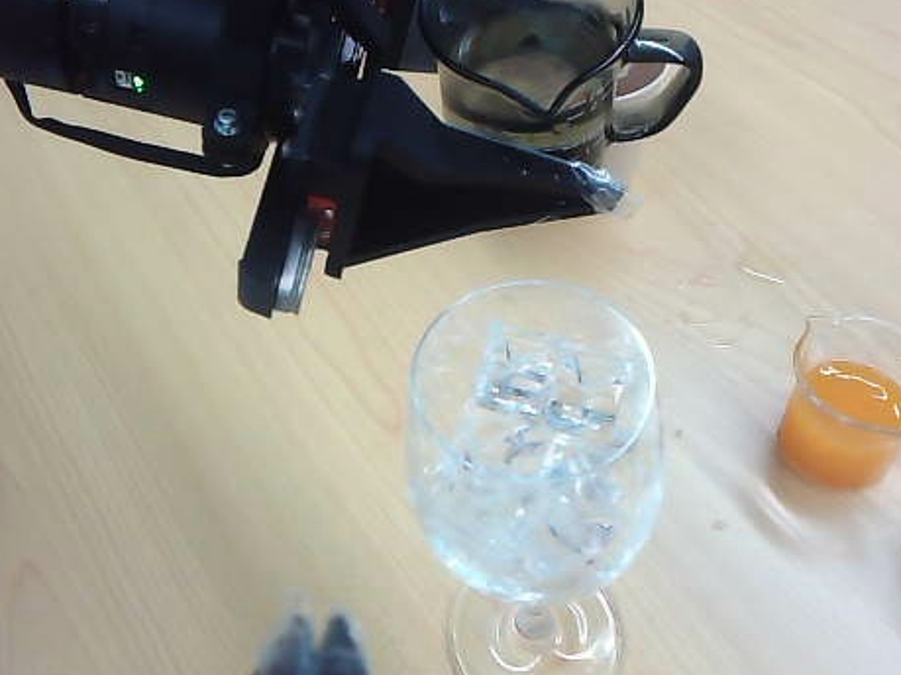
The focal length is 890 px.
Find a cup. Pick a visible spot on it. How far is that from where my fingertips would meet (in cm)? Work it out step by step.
Where the fingertips would meet: pixel (320, 632), depth ≈ 9.6 cm
Cup: pixel (530, 18), depth ≈ 25.2 cm
Ahead = object depth − fingertip depth = 25.2 − 9.6 = 15.6 cm
Right of the fingertips ≈ 4.5 cm
Down from the fingertips ≈ -11.2 cm
Total distance = √(ahead² + right² + down²) = √(15.6² + 4.5² + (-11.2)²) = 19.7 cm
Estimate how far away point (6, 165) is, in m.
0.635
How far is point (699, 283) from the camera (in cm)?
50.0
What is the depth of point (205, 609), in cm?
41.2
